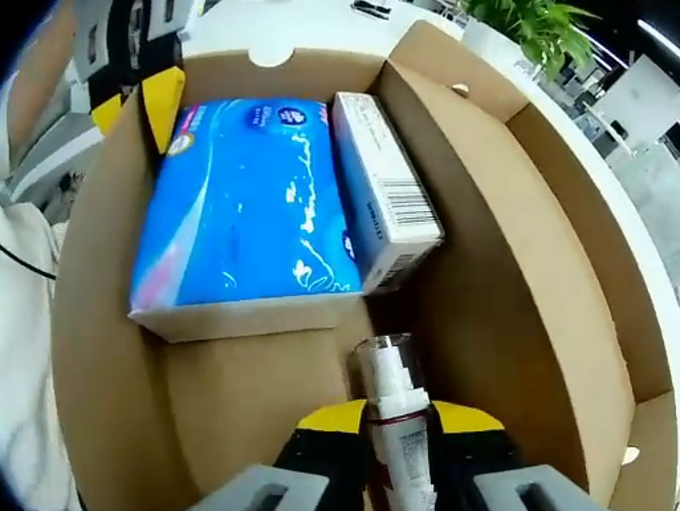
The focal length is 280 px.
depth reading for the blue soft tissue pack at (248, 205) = 111 mm
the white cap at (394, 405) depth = 99 mm
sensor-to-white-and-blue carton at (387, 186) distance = 123 mm
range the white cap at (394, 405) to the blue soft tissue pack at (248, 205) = 101 mm
